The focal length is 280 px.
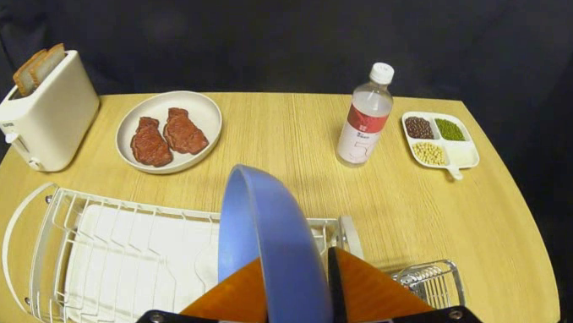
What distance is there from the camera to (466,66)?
0.543m

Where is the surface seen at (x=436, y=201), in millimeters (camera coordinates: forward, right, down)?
(387, 233, 77)

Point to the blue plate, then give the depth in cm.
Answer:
(271, 262), 9.4 cm

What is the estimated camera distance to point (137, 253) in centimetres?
30.7

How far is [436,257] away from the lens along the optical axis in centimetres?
32.4

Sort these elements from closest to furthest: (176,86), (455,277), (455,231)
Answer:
(455,277)
(455,231)
(176,86)

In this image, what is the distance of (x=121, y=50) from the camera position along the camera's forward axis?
52.4 cm

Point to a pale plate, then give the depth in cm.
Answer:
(169, 131), 43.9 cm

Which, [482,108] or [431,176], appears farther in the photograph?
[482,108]

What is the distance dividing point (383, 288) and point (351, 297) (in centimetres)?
1.4

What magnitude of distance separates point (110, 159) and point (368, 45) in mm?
564

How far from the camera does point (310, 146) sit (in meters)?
0.453

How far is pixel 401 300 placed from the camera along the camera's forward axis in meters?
0.086

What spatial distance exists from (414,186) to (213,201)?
30.6 centimetres

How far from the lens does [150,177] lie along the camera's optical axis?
395 millimetres

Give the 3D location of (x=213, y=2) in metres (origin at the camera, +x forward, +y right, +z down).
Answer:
(0.440, -0.149, -0.347)

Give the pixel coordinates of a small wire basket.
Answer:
(432, 283)

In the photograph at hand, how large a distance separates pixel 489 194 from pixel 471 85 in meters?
0.383

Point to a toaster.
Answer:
(47, 114)

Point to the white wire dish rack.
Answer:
(111, 262)

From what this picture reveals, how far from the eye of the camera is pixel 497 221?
0.359 m

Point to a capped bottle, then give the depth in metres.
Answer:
[364,118], 0.340 metres
